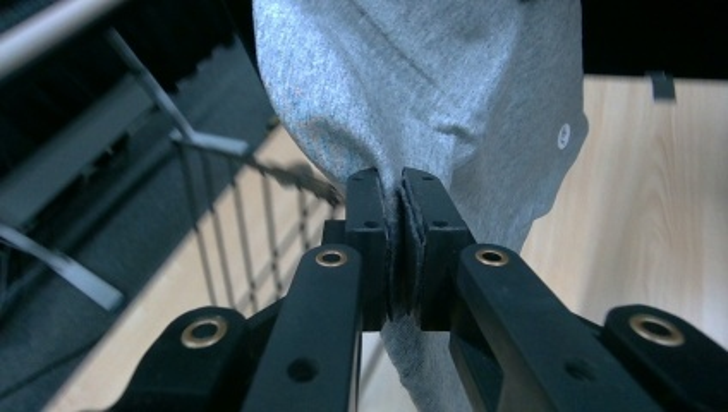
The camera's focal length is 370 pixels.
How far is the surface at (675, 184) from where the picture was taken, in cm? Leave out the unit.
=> 36.6
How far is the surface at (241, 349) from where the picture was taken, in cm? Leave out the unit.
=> 6.1
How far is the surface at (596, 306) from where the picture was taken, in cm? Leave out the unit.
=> 31.2
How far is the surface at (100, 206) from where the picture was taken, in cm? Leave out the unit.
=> 164.9
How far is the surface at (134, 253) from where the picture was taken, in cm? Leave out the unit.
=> 141.2
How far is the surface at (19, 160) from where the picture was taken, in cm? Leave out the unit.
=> 135.5
